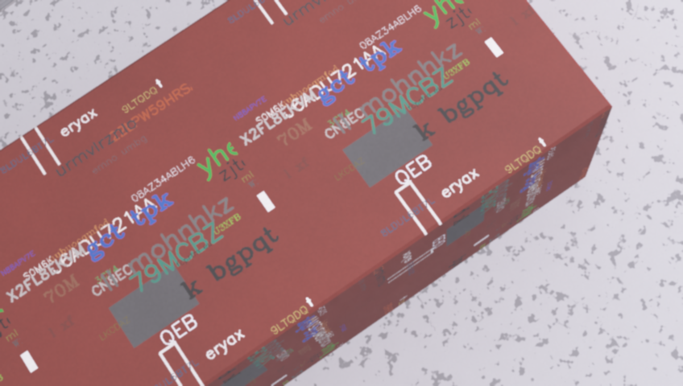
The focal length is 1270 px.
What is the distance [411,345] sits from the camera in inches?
14.60

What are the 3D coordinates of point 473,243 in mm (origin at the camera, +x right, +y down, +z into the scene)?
(38, 14, 361)

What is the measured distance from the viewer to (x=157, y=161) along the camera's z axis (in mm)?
323

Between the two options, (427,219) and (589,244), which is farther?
(589,244)

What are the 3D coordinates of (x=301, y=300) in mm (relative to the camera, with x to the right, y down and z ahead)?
(-10, 26, 310)

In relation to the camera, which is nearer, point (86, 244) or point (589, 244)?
point (86, 244)

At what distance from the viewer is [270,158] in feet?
1.051

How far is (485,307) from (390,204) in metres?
0.072

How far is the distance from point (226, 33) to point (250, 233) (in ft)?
0.179

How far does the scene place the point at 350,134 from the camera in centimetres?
32.0

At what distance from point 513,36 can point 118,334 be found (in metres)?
0.125

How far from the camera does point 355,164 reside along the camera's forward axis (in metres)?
0.318

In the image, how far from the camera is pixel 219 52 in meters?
0.329

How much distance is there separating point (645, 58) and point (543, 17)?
1.33 inches

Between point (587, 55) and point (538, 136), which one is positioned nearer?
point (538, 136)

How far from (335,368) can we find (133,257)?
0.270 ft

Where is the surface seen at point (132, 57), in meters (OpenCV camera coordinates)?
(-0.066, -0.043, 0.402)

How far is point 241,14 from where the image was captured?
331 millimetres

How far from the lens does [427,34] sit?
326 mm

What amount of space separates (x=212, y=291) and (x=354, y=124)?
0.182ft

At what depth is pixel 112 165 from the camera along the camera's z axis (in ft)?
1.060
